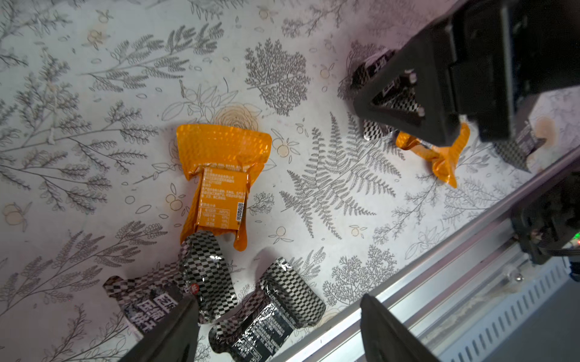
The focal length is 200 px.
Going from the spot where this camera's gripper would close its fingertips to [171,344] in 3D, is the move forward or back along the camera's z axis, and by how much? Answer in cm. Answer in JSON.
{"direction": "back", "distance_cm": 3.1}

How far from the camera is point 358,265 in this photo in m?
0.188

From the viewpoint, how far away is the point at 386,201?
19.5 centimetres

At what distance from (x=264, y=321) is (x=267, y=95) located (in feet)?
0.553

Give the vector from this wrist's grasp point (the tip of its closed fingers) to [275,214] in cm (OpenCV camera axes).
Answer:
(-0.6, -3.0, 7.7)

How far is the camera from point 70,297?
140mm

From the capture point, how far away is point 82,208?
0.469ft

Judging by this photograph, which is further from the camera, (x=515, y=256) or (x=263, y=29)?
(x=515, y=256)

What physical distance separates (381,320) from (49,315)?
8.21 inches

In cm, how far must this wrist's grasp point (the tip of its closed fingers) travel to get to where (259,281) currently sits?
6.9

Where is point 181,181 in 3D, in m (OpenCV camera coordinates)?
(-0.078, -0.005, 0.157)

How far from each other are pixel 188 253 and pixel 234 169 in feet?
0.206

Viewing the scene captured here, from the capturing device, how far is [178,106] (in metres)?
0.157

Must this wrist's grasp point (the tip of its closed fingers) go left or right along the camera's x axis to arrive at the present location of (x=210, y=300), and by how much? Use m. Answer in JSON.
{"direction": "left", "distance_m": 0.052}

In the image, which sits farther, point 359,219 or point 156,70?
point 359,219

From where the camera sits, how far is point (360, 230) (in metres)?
0.189

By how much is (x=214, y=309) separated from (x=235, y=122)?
13.6 cm

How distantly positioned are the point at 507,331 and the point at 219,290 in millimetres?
317

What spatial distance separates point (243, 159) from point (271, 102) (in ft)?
0.185

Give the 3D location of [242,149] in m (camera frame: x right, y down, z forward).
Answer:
(-0.030, -0.027, 0.150)

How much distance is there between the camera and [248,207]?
0.550ft

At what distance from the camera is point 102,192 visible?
14.6cm

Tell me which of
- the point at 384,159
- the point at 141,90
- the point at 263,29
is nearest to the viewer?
the point at 141,90

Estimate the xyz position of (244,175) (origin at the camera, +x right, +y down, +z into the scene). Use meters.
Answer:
(-0.029, -0.009, 0.151)

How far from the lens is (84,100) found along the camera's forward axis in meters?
0.144

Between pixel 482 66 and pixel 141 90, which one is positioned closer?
pixel 482 66

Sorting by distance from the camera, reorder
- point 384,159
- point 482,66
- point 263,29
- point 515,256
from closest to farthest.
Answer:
point 482,66, point 263,29, point 384,159, point 515,256
